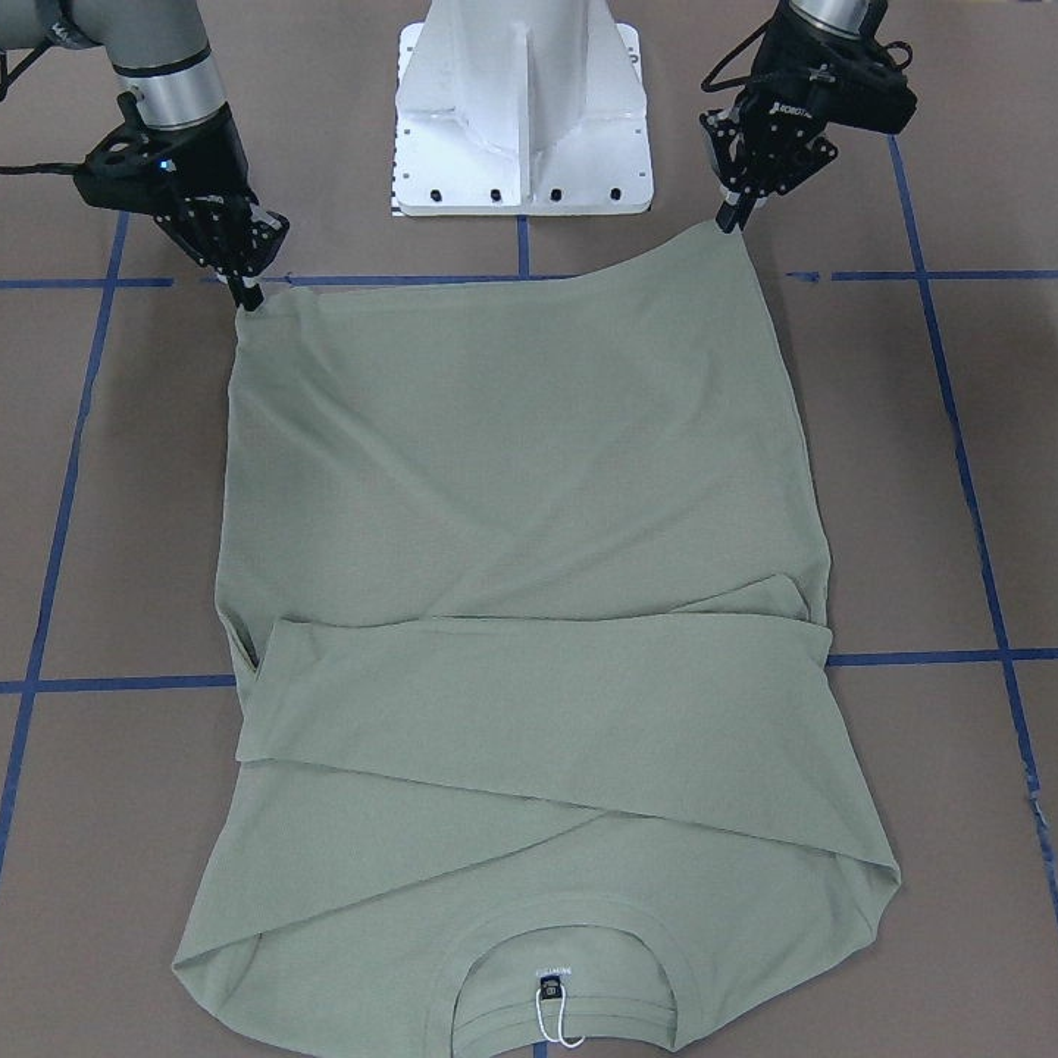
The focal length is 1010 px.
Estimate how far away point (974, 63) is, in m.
1.152
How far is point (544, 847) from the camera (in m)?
0.773
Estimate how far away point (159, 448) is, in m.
0.900
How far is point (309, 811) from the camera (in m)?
0.775
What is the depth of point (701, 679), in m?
0.822
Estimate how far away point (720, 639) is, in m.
0.827
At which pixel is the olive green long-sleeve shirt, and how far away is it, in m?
(537, 748), 0.800 m
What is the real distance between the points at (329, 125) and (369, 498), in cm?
45.0
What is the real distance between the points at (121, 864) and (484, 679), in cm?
30.0
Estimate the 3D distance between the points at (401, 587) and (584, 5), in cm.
56.1
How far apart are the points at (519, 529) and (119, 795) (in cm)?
37.7
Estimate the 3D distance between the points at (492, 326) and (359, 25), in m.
0.434
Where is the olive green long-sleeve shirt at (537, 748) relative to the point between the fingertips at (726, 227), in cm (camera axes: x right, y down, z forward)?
-16.0, 43.8, -8.7
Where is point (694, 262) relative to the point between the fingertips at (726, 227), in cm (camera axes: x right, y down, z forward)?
-2.6, 2.4, 2.7
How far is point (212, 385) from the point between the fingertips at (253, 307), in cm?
8.5
